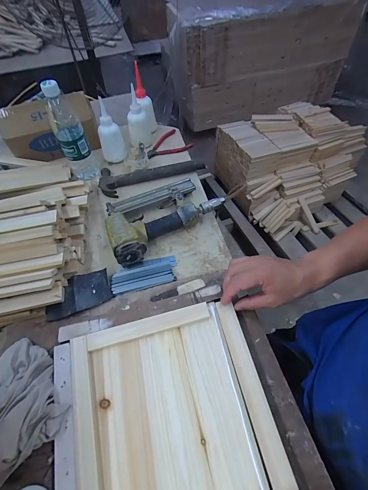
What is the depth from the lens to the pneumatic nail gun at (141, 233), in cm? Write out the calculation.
Edge pixels: (105, 220), (223, 203)
Real span parallel to the image plane ≈ 26.5 cm
Span in pixels = sqrt((223 - 105)^2 + (220 - 203)^2) = 119 px
Focal length ≈ 250 px
Depth = focal length * real span / span in pixels = 250 * 26.5 / 119 = 55.7 cm
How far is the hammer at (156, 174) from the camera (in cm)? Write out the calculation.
Edge pixels: (100, 176), (206, 167)
Real span parallel to the image plane ≈ 27.7 cm
Span in pixels = sqrt((206 - 100)^2 + (176 - 167)^2) = 106 px
Depth = focal length * real span / span in pixels = 250 * 27.7 / 106 = 65.3 cm
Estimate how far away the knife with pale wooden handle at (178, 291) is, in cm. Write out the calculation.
Edge pixels: (150, 300), (204, 282)
Real span parallel to the image plane ≈ 10.6 cm
Span in pixels = sqrt((204 - 150)^2 + (300 - 282)^2) = 57 px
Depth = focal length * real span / span in pixels = 250 * 10.6 / 57 = 46.5 cm
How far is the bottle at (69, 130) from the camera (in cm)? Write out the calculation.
Edge pixels: (43, 81), (93, 179)
Real span parallel to the image plane ≈ 26.3 cm
Span in pixels = sqrt((93 - 43)^2 + (179 - 81)^2) = 110 px
Depth = focal length * real span / span in pixels = 250 * 26.3 / 110 = 59.8 cm
